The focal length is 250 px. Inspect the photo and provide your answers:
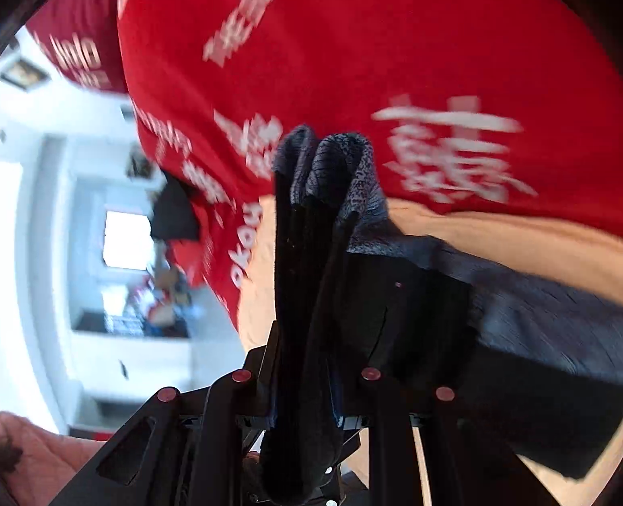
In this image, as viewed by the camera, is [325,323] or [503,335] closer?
[325,323]

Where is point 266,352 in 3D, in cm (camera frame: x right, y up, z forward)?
(-1.6, -3.7, 8.6)

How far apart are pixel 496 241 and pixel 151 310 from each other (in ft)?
12.895

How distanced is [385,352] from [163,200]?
5.059 ft

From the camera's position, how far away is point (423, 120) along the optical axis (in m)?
0.210

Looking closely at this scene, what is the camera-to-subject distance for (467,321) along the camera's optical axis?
170 mm

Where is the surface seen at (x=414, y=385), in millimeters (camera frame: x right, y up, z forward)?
(96, -120, 191)

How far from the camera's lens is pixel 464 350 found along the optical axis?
172 mm

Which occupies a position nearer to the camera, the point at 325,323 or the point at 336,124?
the point at 325,323

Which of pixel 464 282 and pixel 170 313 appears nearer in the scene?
pixel 464 282

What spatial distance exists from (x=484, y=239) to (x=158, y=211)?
5.289 feet

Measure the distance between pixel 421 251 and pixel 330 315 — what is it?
12.8 centimetres

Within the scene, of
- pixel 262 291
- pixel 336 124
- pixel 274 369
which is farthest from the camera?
pixel 262 291

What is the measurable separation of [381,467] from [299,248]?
8.6 centimetres

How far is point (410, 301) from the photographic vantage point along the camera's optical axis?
0.187 meters

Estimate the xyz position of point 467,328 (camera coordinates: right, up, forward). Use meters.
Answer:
(0.132, -0.061, 0.171)

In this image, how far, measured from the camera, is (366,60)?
187 mm

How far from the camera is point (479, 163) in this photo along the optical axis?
0.204m

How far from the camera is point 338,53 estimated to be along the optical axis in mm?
195

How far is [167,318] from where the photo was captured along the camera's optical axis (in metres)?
3.169

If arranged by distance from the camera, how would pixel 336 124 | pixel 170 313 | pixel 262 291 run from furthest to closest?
pixel 170 313 > pixel 262 291 > pixel 336 124

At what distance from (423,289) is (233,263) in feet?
2.531

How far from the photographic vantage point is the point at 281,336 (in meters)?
0.095
